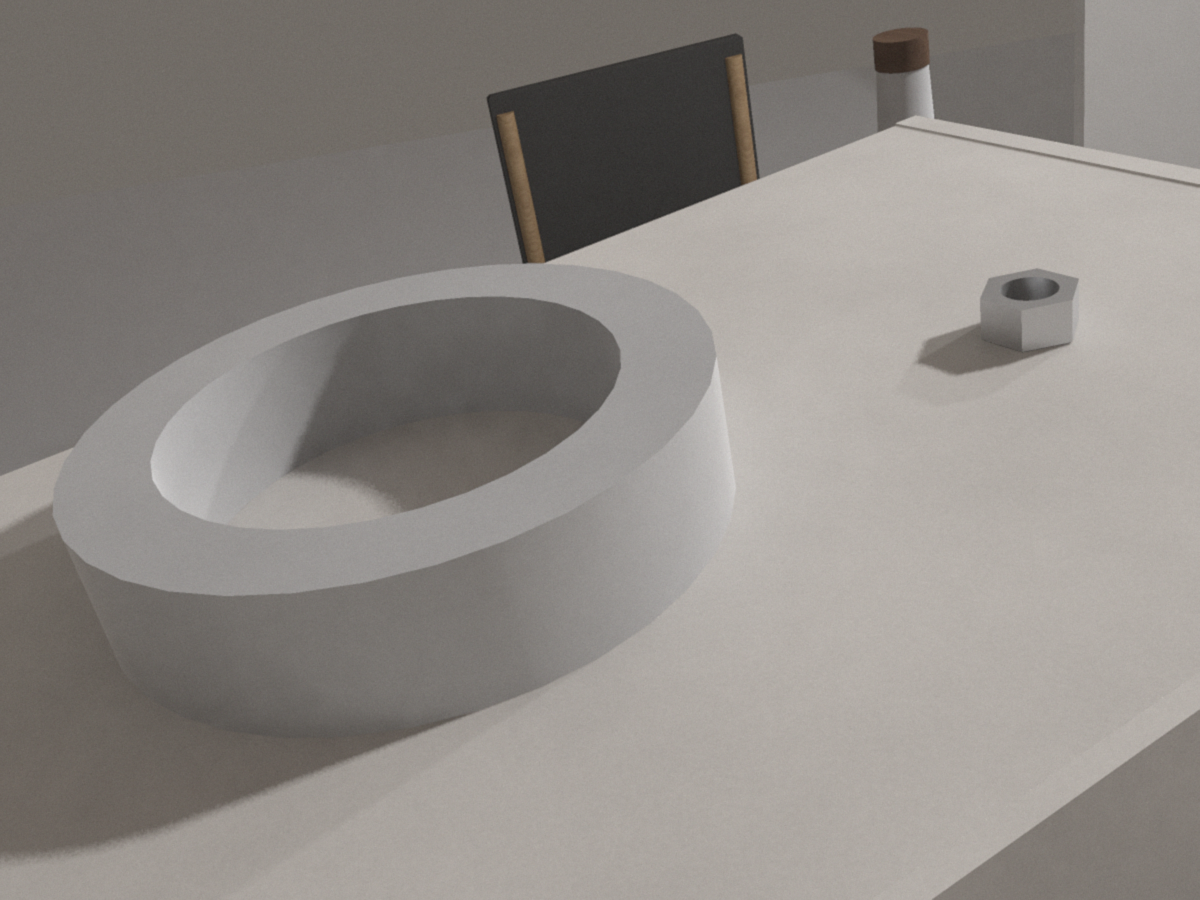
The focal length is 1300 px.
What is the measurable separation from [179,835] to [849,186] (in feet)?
0.750

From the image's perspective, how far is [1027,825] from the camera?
5.59 inches

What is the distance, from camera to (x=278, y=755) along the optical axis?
0.174 m

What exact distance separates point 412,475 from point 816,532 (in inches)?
3.03

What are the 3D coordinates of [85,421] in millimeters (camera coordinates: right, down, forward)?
(-1319, -73, 3342)

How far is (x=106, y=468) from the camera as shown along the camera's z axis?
8.04 inches

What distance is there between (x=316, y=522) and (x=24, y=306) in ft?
14.544

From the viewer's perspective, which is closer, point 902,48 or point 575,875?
point 575,875

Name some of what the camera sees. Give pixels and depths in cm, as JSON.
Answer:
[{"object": "nut", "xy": [1030, 310], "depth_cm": 23.0}]

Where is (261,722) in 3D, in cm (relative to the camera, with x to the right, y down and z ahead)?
(-4.6, 3.7, 17.7)

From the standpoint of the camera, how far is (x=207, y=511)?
0.225 m

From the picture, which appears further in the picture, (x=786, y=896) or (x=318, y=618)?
(x=318, y=618)

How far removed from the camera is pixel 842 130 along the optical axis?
14.200 feet

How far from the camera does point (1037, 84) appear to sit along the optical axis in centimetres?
438.8

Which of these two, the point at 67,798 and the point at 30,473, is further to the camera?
the point at 30,473

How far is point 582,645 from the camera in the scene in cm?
17.8

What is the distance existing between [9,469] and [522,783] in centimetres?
333.1

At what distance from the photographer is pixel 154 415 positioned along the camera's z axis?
219 millimetres
